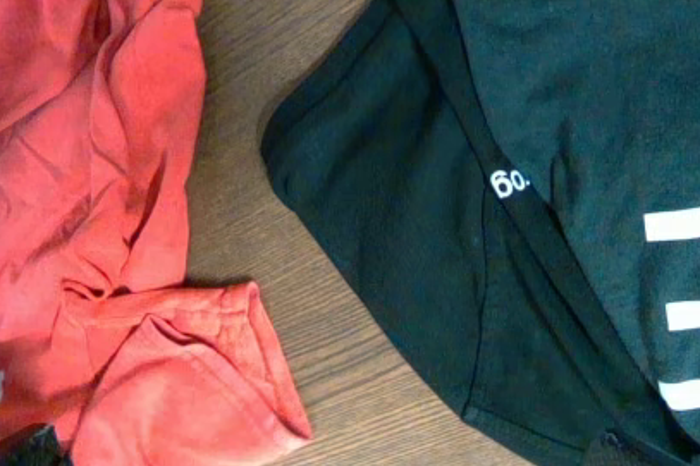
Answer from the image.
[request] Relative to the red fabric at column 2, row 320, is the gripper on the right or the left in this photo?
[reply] right
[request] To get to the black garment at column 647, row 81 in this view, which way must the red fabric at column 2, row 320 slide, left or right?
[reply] right
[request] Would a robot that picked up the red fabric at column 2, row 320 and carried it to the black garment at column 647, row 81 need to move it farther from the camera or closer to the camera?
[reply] closer
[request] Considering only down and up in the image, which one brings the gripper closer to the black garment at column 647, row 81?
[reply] up
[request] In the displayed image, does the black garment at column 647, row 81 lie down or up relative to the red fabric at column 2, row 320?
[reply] up
